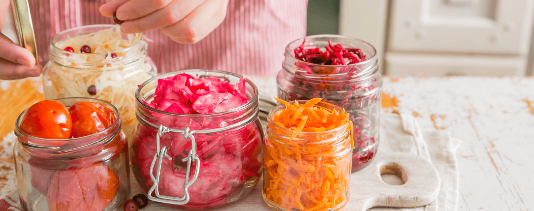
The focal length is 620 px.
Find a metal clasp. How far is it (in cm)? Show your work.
Location: (160, 158)
Endpoints: (168, 202), (177, 130)
Span in the image = √((177 - 168)² + (202 - 130)²) = 73 px
Real span ≈ 6.0 cm
Depth = focal length × real span / span in the image = 620 × 6.0 / 73 = 51.0 cm
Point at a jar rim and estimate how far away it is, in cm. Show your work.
Location: (189, 115)
Endpoints: (135, 94), (258, 93)
Span in the image = √((258 - 135)² + (94 - 93)²) = 123 px
Real span ≈ 10.6 cm
Depth = focal length × real span / span in the image = 620 × 10.6 / 123 = 53.4 cm
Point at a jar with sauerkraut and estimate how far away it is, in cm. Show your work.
Location: (98, 67)
Endpoints: (50, 55), (151, 77)
Span in the image = √((151 - 50)² + (77 - 55)²) = 103 px
Real span ≈ 10.0 cm
Depth = focal length × real span / span in the image = 620 × 10.0 / 103 = 60.2 cm
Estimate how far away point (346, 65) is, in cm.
55.3
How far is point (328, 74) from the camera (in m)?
0.55
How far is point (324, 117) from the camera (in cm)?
52.1
